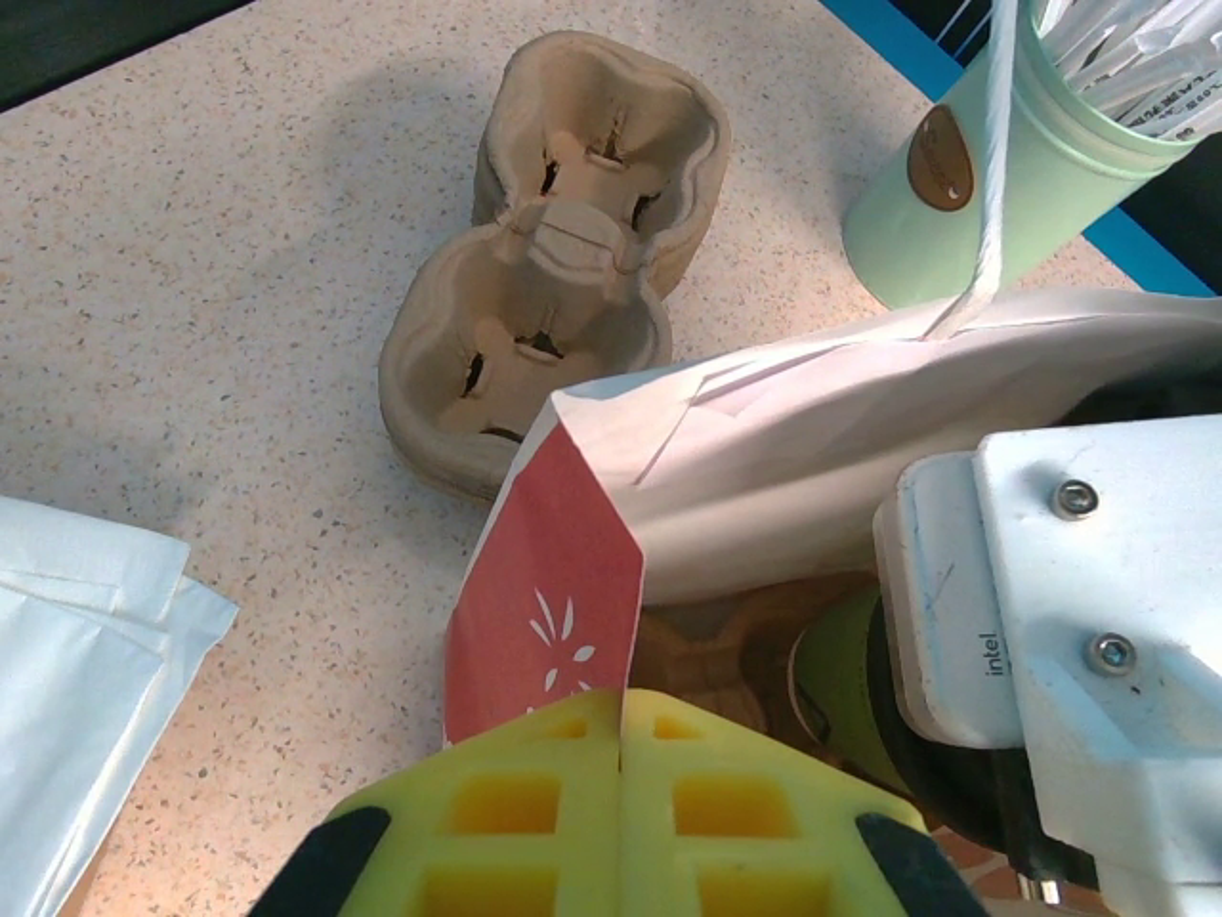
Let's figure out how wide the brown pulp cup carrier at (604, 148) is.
8.8cm
